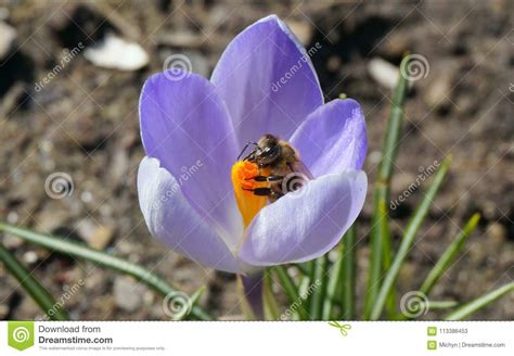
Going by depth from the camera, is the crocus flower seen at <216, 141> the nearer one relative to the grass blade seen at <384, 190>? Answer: Yes.
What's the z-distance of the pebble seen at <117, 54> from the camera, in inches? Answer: 12.7 inches.
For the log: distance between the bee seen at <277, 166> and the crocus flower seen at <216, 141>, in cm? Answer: 1.4 centimetres.
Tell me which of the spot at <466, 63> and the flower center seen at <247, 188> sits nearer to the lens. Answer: The flower center seen at <247, 188>.
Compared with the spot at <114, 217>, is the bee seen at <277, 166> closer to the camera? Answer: Yes.
